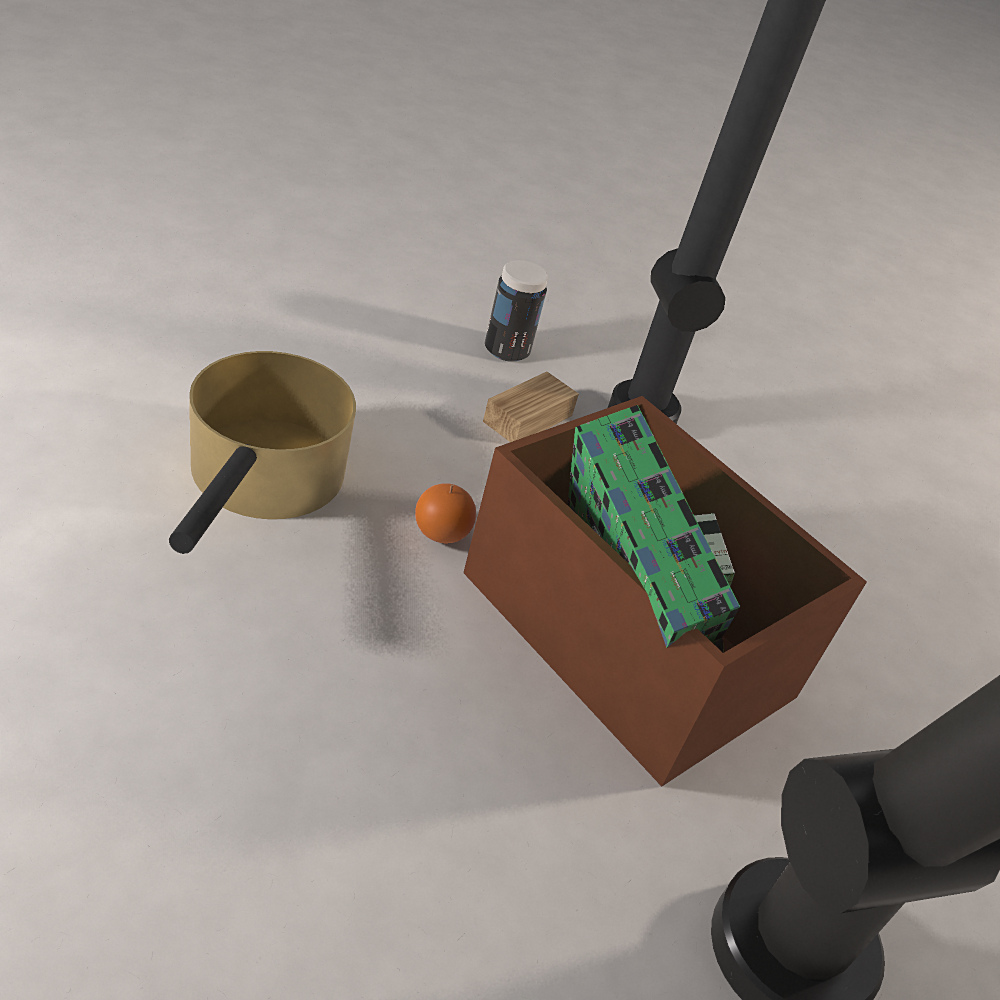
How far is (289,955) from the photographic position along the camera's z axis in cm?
80.3

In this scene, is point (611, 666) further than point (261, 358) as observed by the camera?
No

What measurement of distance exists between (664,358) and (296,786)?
68.1 centimetres

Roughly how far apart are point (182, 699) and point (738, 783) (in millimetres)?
506

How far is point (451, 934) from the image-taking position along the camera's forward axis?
0.840 m

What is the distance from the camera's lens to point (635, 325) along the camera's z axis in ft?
5.174

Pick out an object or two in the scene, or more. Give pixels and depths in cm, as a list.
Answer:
- box [649, 524]: 91.7 cm
- jar [516, 310]: 138.4 cm

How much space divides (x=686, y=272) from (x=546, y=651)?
0.473 meters

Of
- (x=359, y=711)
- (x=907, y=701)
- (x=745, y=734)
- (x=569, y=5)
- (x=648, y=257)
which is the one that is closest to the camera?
(x=359, y=711)

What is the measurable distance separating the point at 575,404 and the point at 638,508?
463 mm

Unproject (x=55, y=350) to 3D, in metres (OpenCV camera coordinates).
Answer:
(-0.518, -0.174, 1.270)

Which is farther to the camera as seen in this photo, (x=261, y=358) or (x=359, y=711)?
(x=261, y=358)

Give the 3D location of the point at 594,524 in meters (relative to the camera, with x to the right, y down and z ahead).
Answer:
(0.089, 0.023, 1.021)

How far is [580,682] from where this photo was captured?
1.030 m

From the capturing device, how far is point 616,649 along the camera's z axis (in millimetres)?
972

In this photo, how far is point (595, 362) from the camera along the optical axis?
148.3 centimetres

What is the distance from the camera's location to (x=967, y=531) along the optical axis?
1.364m

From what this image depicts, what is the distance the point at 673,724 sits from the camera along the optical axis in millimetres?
942
